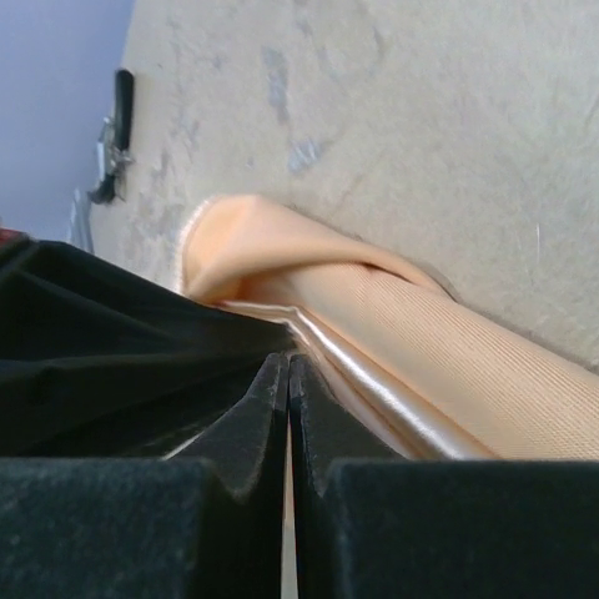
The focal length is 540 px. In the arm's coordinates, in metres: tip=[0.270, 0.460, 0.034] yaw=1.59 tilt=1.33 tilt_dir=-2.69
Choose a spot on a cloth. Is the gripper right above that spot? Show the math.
Cloth: pixel (462, 393)
Where the gripper would land: (288, 363)
Error right in the picture ≈ 0.050 m
Error up in the picture ≈ -0.009 m
Picture right, in the arm's axes = (cos(yaw), sin(yaw)) = (cos(1.59), sin(1.59)) = (-0.019, 1.000)
Picture up, in the arm's axes = (-sin(yaw), cos(yaw)) = (-1.000, -0.019)
Move = error right × picture right + error up × picture up = 0.050 × (-0.019, 1.000) + (-0.009) × (-1.000, -0.019) = (0.008, 0.050) m
Goal = tip + move = (0.270, 0.460) + (0.008, 0.050) = (0.278, 0.510) m
Distance to move = √(0.008² + 0.050²) = 0.051 m
Lined up (within 0.02 m)? 0.051 ≥ 0.02, so no
